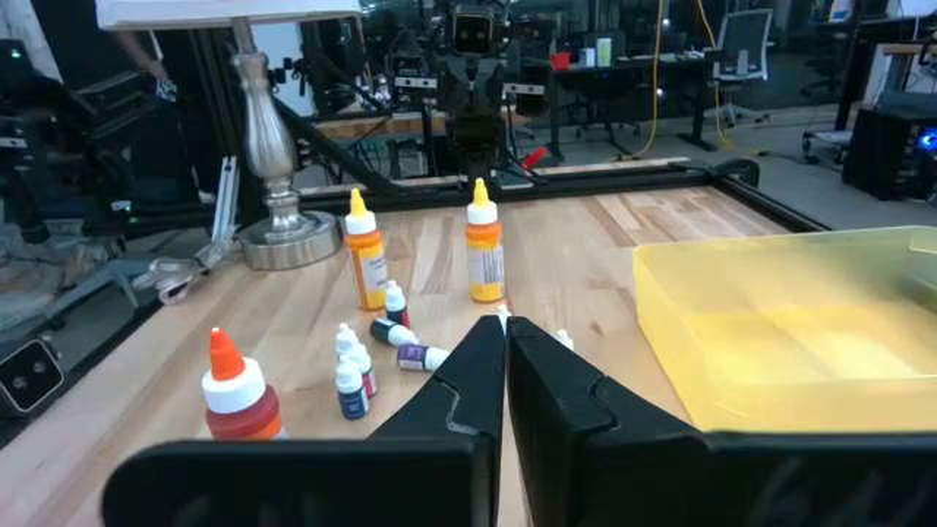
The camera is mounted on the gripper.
Query: camera to the yellow tray near 788,319 distance pls
Result: 402 millimeters
Query: Where's the yellow tray near 788,319 relative to the claw, left or right?
Result: right
